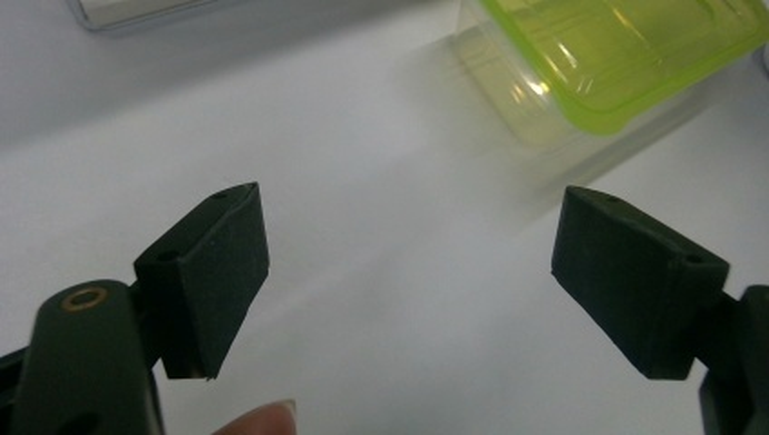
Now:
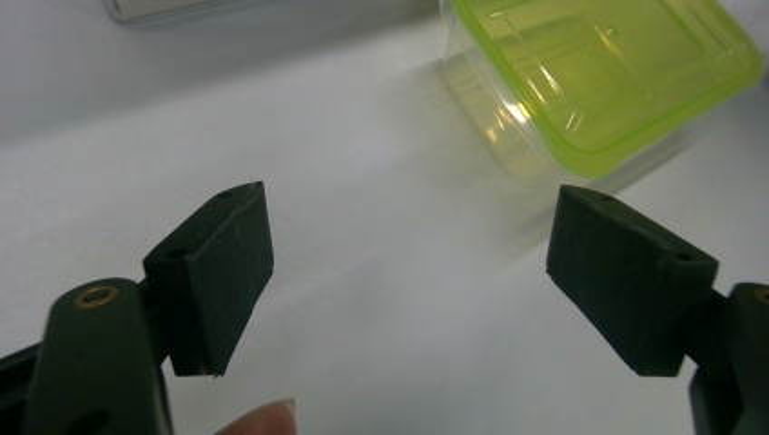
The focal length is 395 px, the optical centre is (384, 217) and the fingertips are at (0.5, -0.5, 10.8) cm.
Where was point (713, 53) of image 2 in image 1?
[722, 15]
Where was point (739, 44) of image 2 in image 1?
[747, 5]
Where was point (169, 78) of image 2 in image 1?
[146, 82]
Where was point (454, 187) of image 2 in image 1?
[466, 160]
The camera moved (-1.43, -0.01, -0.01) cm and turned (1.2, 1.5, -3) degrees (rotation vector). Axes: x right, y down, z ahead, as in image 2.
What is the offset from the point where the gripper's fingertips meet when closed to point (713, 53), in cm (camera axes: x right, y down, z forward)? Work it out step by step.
Match in image 1: (722, 15)
Lens distortion: small
Corrected for the turn = (722, 15) rotated by (-1.2, -1.5, 3) degrees = (711, 47)
Parallax in y = 47 - 53 = -6 px, too small to triangulate
Depth: about 20.7 cm
Right of the camera: about 17.4 cm
Down from the camera: about -8.7 cm
Offset = (right, down, depth) - fingertips = (17.4, -8.7, 20.7) - (0.5, -0.5, 10.8) = (16.9, -8.2, 9.9) cm
Between the fingers? no
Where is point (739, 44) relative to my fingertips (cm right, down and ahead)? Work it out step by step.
Match in image 1: (747, 5)
Lens distortion: small
Corrected for the turn = (747, 5) rotated by (-1.2, -1.5, 3) degrees = (735, 39)
Parallax in y = 39 - 44 = -5 px, too small to triangulate
Depth: about 20.5 cm
Right of the camera = (x - centre x) * depth / focal length = (739 - 384) * 20.5 / 395 = 18.4 cm
Down from the camera = (y - centre y) * depth / focal length = (44 - 217) * 20.5 / 395 = -9.0 cm
Offset = (right, down, depth) - fingertips = (18.4, -9.0, 20.5) - (0.5, -0.5, 10.8) = (17.9, -8.5, 9.7) cm
Between the fingers? no
